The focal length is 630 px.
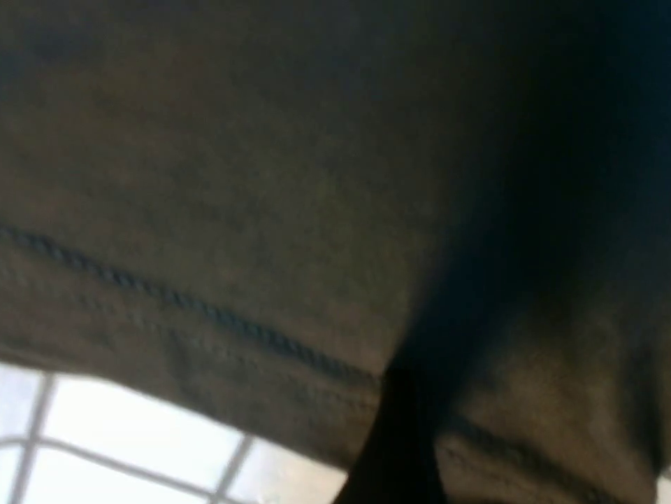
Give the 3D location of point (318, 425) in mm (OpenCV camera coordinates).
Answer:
(-3, 34, 125)

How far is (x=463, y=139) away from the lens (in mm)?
96

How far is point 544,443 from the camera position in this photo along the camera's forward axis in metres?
0.123

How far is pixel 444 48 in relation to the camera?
0.294 feet

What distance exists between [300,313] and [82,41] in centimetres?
5.5

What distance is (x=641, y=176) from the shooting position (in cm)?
9.8

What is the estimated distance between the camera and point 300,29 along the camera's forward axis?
0.292 feet

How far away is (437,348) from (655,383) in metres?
0.040

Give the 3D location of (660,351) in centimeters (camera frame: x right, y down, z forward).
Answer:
(5.8, 1.8, 11.2)

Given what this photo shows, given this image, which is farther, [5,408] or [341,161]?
[5,408]

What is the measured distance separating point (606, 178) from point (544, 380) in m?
0.040

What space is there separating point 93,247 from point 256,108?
0.127 ft

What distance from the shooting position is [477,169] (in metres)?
0.098

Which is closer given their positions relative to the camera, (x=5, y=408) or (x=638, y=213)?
(x=638, y=213)

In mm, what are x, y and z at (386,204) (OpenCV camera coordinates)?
(8, -8, 102)

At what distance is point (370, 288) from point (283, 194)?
23 millimetres

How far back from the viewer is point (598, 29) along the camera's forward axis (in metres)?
0.087

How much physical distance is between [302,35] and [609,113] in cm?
4.6

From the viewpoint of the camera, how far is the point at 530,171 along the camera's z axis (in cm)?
9.8

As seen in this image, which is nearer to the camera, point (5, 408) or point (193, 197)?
point (193, 197)

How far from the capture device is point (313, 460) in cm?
12.9
